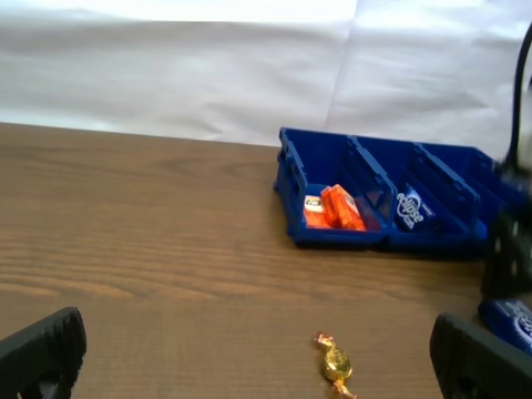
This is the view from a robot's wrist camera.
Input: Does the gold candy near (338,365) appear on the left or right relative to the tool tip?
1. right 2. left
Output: 1.
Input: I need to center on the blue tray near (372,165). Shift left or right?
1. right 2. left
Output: 1.
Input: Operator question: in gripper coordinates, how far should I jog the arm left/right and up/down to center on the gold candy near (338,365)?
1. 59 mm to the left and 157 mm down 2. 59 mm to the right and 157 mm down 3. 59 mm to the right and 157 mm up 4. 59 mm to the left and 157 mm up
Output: 2.
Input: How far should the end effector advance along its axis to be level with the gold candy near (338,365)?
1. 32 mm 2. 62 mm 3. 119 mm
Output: 3.
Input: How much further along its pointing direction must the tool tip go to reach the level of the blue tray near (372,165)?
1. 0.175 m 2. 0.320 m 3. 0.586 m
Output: 2.
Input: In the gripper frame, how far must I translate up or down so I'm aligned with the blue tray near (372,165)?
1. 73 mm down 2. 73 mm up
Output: 1.
